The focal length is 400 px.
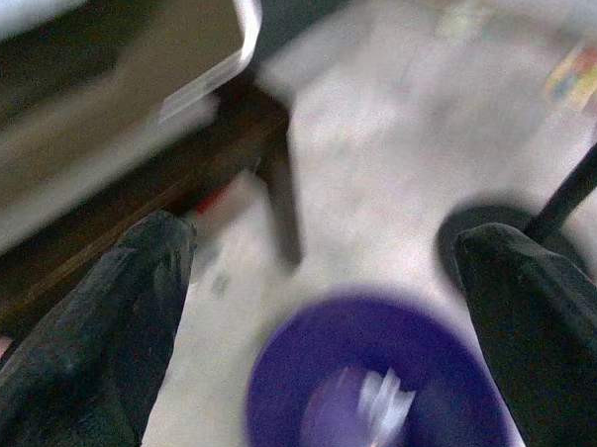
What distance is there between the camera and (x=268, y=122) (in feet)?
1.537

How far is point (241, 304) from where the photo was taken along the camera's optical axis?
800 mm

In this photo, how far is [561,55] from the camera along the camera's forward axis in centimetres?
108.3

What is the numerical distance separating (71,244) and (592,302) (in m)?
0.409

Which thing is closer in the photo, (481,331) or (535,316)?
(535,316)

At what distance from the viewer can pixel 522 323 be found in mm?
76

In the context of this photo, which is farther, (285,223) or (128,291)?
(285,223)

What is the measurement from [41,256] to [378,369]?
49.2 centimetres

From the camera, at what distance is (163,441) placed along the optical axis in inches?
26.76

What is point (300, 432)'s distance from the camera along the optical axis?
0.655 metres

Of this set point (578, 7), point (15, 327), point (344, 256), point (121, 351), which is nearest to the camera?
point (121, 351)

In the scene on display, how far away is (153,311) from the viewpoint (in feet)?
0.244

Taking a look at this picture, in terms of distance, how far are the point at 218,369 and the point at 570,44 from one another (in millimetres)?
1190

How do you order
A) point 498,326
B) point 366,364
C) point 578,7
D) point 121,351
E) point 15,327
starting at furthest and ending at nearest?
point 578,7 > point 366,364 > point 15,327 > point 498,326 > point 121,351

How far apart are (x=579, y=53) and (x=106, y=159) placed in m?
1.243

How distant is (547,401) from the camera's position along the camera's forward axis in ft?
0.230

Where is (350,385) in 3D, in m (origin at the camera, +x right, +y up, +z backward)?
(0.089, -0.278, -0.695)

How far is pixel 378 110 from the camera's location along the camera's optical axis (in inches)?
40.34

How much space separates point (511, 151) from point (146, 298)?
103.0cm

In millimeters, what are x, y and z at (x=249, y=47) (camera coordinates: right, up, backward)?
(-45, 160, -362)

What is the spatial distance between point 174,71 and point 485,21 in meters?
1.160

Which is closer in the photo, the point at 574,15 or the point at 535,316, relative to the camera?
the point at 535,316

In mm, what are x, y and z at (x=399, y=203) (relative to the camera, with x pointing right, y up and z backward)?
(222, 44, -892)
